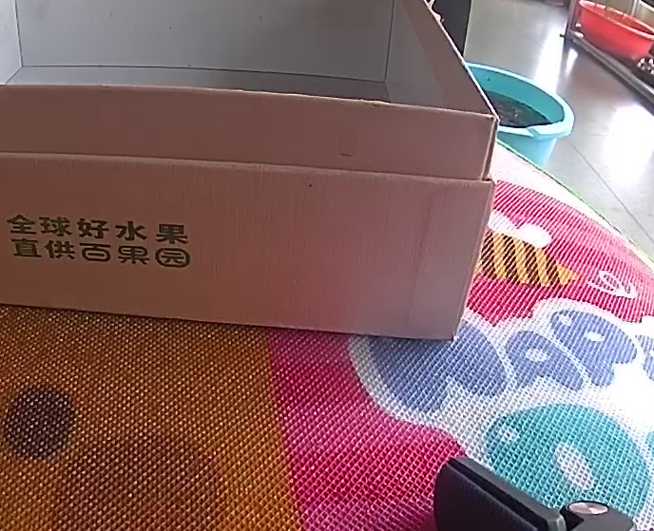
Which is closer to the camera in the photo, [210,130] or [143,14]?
[210,130]

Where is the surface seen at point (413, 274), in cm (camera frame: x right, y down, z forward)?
(2.2, 0.2, 18.3)

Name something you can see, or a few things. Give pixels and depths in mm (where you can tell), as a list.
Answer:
- teal basin (525,117)
- open pink cardboard box (135,236): 174 mm

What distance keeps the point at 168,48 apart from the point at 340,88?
0.284ft

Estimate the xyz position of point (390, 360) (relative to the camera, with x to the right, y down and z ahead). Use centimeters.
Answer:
(1.7, 2.5, 19.0)

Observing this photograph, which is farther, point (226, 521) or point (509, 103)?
point (509, 103)

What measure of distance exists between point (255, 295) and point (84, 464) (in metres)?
0.063

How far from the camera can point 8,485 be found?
0.140 meters

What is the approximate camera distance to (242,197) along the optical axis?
169 millimetres

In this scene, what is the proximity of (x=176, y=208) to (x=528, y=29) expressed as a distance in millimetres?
2676

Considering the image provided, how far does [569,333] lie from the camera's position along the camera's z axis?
0.682 feet

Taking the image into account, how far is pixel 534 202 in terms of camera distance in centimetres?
28.2

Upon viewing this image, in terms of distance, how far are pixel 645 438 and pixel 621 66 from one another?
240.9 cm

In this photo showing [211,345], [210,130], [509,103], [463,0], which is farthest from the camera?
[509,103]

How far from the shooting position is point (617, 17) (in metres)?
2.422

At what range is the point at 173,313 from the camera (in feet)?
0.618

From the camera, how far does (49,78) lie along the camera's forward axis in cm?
32.4

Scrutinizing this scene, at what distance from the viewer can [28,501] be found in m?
0.138
